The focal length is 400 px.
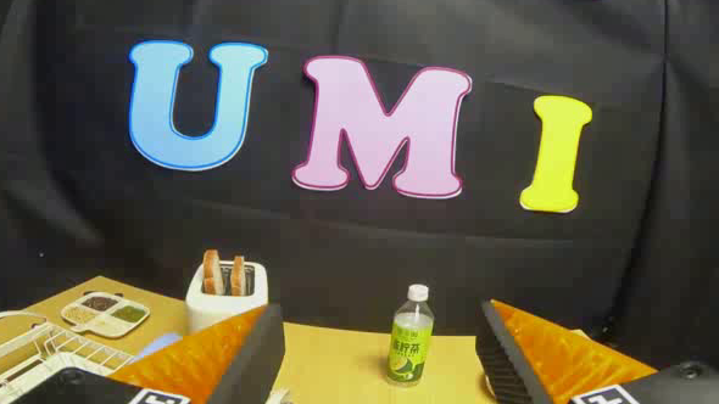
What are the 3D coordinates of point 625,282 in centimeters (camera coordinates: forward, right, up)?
(92.4, 73.2, -29.3)

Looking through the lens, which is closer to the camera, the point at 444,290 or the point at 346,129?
the point at 346,129

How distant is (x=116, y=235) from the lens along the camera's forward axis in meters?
0.801

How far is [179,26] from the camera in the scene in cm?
72.7

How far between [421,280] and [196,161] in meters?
0.550

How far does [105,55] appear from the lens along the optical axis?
720 mm

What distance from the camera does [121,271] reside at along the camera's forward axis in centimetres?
82.2

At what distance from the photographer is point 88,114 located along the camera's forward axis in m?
0.740

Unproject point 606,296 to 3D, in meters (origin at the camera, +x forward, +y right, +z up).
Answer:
(0.909, 0.653, -0.320)

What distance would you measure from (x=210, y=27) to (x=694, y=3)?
127.5 cm

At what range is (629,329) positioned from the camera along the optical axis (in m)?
0.878

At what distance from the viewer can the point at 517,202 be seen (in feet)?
2.746

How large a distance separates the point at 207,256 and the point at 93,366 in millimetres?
309

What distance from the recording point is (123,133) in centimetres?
75.4

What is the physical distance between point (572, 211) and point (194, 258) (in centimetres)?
86.7

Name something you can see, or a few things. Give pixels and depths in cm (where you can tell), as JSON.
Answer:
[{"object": "white wire dish rack", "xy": [18, 355]}, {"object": "green drink bottle", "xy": [412, 335], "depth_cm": 55.5}, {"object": "divided snack tray", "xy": [107, 314], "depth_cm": 62.3}, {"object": "white toaster", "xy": [227, 290], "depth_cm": 59.5}]
